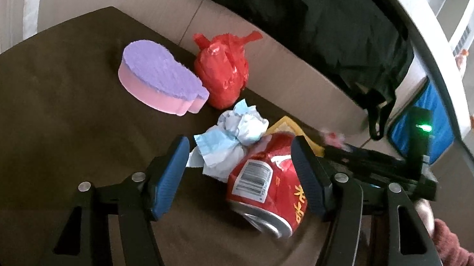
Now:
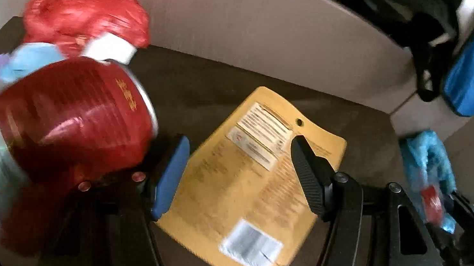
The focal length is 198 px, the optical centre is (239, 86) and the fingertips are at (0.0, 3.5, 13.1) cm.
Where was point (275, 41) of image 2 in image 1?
[298, 95]
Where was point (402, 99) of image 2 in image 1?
[362, 143]
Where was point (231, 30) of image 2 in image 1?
[279, 87]
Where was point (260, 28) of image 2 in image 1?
[293, 88]
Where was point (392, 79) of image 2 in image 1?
[356, 128]
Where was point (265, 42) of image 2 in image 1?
[293, 95]
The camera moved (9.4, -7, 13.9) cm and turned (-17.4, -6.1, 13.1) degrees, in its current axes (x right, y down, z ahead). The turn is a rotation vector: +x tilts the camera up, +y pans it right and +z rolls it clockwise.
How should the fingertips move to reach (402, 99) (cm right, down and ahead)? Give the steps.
Match in image 1: (362, 143)
Lens distortion: too large to triangulate
Depth ~ 20.4 cm
Right of the camera ~ 22.5 cm
Down from the camera ~ 1.9 cm
From the fingertips = (right, down, depth) - fingertips = (22.5, 1.9, 20.4) - (0.0, 3.5, 13.1) = (22.5, -1.6, 7.3) cm
If I closed now, would that point be between the fingertips? no
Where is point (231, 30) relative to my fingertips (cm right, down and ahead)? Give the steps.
Match in image 1: (279, 87)
Lens distortion: small
Without the rotation = (279, 87) rotated by (17.4, 6.1, -13.1) degrees = (296, 12)
Disparity in x = 296 - 231 = 65 px
Pixels from centre = 296 - 239 = 57 px
Depth = (focal length * move right - pixels from centre * move ahead) / disparity = (198 * 9.4 - 57 * 13.9) / 65 = (1861.2 - 792.3) / 65 = 1068.9 / 65 = 16.4 cm
Right of the camera = (x - centre x) * depth / focal length = (231 - 239) * 16.4 / 198 = -0.7 cm
Down from the camera = (y - centre y) * depth / focal length = (30 - 86) * 16.4 / 198 = -4.6 cm
From the fingertips = (right, down, depth) - fingertips = (-0.7, -4.6, 16.4) - (0.0, 3.5, 13.1) = (-0.7, -8.1, 3.3) cm
If I closed now, would that point be between the fingertips? no
